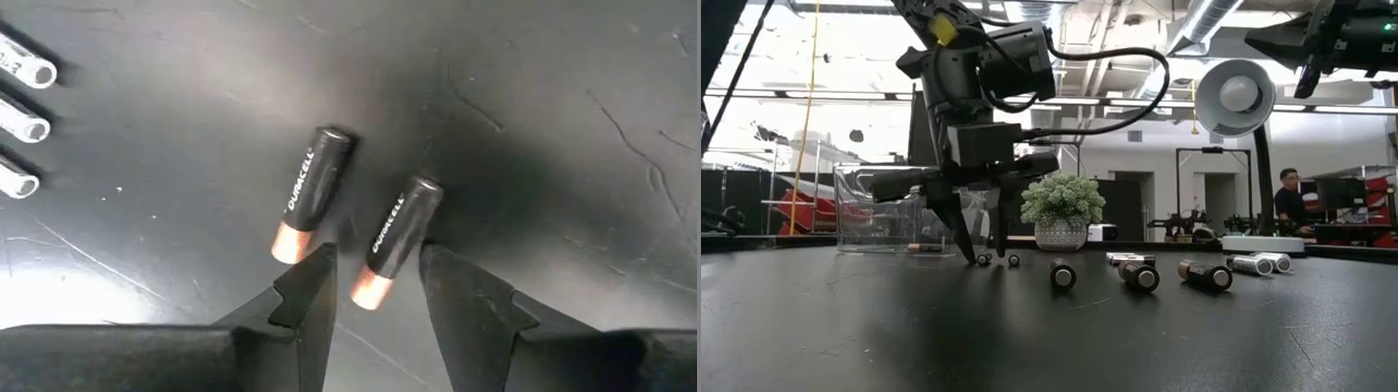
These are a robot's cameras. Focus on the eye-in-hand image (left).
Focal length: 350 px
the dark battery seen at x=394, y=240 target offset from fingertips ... Right: 0.3 cm / up: 0.8 cm / back: 0.1 cm
